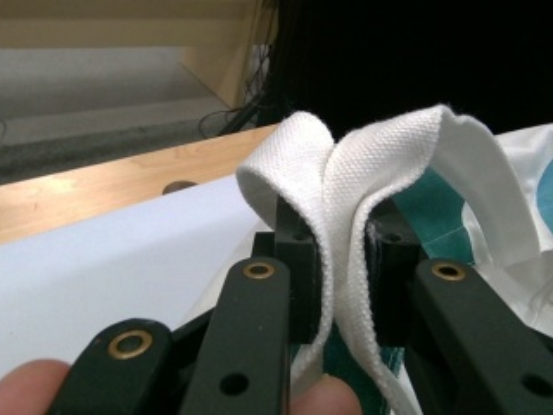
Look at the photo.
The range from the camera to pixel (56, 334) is 25.9 cm.
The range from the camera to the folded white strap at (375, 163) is 9.1 cm.
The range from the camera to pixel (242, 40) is 176.3 cm.
